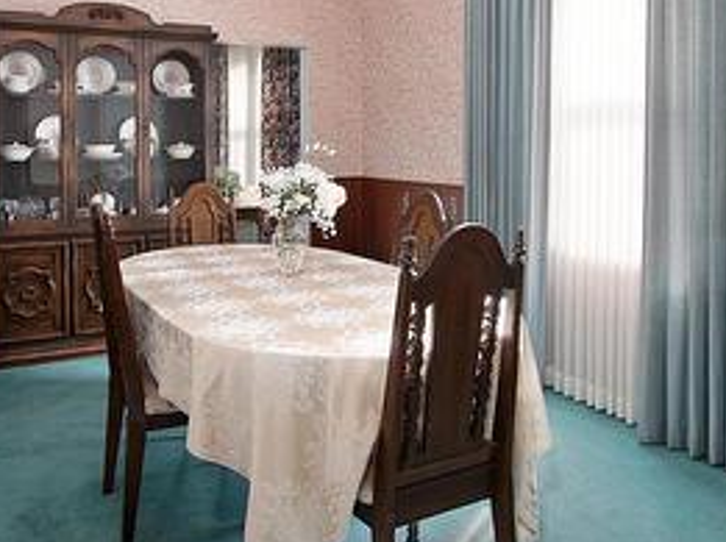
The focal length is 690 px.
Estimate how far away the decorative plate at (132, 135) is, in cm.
450.8
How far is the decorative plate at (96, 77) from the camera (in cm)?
444.1
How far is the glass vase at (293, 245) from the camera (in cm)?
266.4
